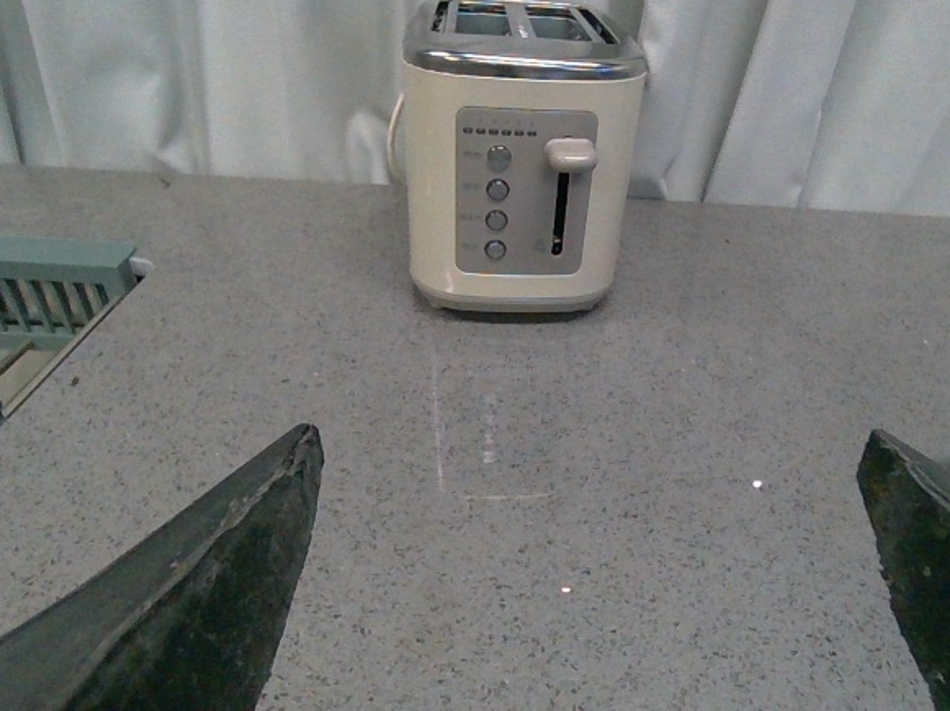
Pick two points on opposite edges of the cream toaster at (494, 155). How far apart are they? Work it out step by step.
True size ~ 14.3 cm
Edge pixels: (407, 155), (630, 155)
Apparent size = 630 - 407 = 223 px
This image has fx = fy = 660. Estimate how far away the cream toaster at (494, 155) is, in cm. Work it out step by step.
Depth = focal length * true size / apparent size = 660 * 14.3 / 223 = 42.3 cm
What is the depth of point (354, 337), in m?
0.460
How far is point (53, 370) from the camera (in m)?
0.415
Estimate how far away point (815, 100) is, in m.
0.635
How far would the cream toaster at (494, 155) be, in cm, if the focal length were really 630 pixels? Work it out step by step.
Depth = focal length * true size / apparent size = 630 * 14.3 / 223 = 40.4 cm
